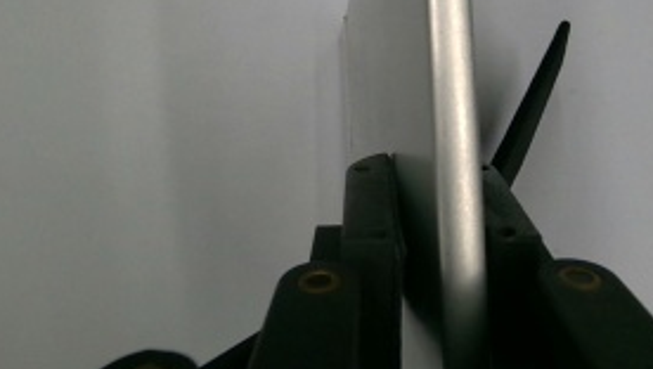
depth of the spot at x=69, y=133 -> 0.220 m
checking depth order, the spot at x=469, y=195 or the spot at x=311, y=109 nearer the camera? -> The spot at x=469, y=195
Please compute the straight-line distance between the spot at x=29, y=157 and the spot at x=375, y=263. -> 0.195 m
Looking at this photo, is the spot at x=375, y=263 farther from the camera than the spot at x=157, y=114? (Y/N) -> N
